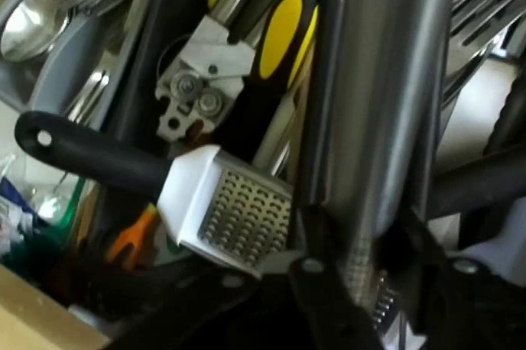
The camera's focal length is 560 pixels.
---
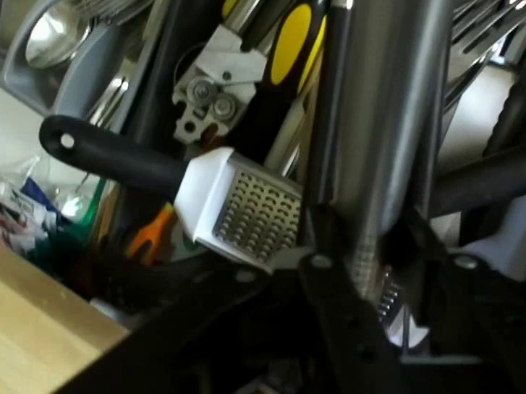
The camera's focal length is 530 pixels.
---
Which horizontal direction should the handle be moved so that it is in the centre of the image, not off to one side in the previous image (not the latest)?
right
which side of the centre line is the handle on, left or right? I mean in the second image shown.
left
